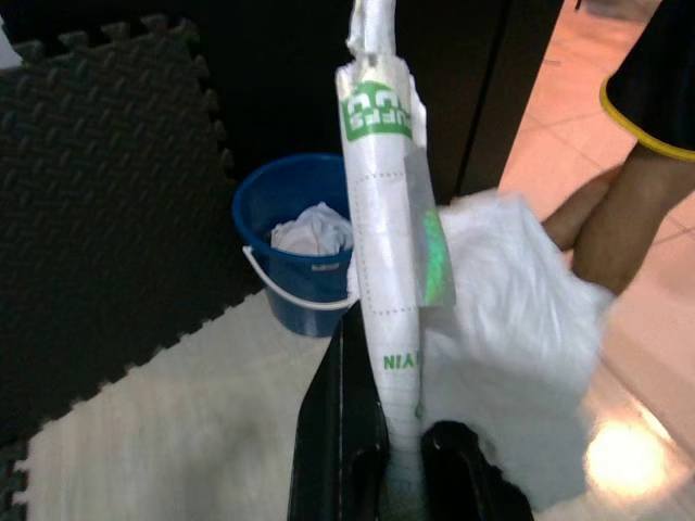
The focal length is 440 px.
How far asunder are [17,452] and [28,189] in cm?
52.8

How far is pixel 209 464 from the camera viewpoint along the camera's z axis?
0.81 metres

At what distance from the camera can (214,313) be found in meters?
1.02

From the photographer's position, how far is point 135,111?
2.231ft

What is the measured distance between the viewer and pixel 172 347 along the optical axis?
95.7cm

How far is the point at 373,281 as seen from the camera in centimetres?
7.4

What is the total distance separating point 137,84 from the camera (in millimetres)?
665

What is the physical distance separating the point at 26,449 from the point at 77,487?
5.50 inches

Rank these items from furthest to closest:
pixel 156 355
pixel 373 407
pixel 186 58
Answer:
pixel 156 355, pixel 186 58, pixel 373 407

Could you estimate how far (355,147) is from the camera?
7.8 centimetres

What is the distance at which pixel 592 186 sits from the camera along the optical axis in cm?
87.9

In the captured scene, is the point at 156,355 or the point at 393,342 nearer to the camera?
the point at 393,342

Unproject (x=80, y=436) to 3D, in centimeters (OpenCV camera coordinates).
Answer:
(-50.2, 34.2, 82.6)

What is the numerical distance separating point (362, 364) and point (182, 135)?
29.91 inches

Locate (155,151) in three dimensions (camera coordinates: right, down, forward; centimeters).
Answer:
(-32.0, -17.3, 73.4)

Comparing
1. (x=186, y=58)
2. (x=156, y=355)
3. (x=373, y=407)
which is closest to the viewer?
(x=373, y=407)

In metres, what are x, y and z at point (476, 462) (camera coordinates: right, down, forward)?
(0.020, 0.033, 0.069)

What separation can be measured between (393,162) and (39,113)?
0.70 meters

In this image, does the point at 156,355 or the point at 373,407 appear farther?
the point at 156,355

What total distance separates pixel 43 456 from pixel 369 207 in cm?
99.9

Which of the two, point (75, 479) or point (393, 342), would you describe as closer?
point (393, 342)

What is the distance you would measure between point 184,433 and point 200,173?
0.49m

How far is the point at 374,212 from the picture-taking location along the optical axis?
76mm
